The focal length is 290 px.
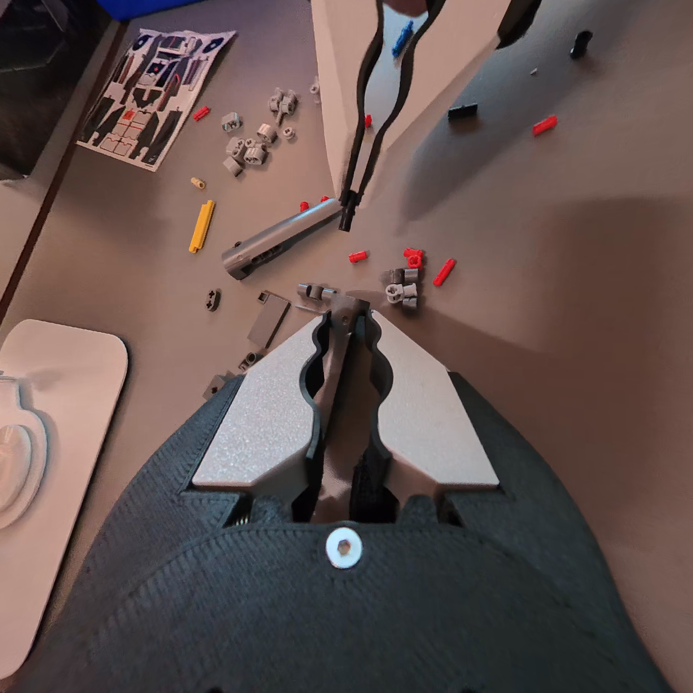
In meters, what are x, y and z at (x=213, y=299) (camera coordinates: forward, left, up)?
(0.199, 0.091, 0.033)

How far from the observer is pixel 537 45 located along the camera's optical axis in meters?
0.17

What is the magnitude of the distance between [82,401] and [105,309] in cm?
7.5

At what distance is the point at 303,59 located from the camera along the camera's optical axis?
0.23m

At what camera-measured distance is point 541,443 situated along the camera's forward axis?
0.13 metres

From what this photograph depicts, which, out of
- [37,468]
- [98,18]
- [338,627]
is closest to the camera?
[338,627]

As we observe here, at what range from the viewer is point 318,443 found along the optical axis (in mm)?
74

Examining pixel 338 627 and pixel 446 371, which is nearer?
pixel 338 627

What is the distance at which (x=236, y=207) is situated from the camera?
0.22 m

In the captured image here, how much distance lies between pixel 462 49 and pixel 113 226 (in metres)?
0.30

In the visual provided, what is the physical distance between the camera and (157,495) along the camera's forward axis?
0.199 feet

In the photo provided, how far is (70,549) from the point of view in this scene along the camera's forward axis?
0.635ft

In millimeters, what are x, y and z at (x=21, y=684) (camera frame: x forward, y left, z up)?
(39, 44, -46)

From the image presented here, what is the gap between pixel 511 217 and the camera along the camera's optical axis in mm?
152

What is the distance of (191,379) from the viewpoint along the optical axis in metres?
0.20

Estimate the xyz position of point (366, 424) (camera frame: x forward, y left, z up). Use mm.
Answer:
(151, -10, -40)

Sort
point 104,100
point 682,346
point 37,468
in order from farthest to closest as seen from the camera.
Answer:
point 104,100, point 37,468, point 682,346

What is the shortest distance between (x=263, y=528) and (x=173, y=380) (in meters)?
0.18

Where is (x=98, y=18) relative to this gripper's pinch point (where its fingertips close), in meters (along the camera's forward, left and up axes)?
(0.204, 0.303, 0.385)

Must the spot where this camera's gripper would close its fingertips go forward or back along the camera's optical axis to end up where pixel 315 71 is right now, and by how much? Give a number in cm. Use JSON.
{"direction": "forward", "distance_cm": 7.3}

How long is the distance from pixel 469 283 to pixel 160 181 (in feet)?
0.90

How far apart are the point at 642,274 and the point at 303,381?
155mm

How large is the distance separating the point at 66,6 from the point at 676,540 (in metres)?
0.67

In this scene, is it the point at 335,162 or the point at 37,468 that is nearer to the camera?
the point at 335,162

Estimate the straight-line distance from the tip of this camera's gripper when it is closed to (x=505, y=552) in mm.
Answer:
117

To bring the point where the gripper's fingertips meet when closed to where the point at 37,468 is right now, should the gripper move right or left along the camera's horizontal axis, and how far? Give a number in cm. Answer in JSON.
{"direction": "left", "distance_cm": 22.2}
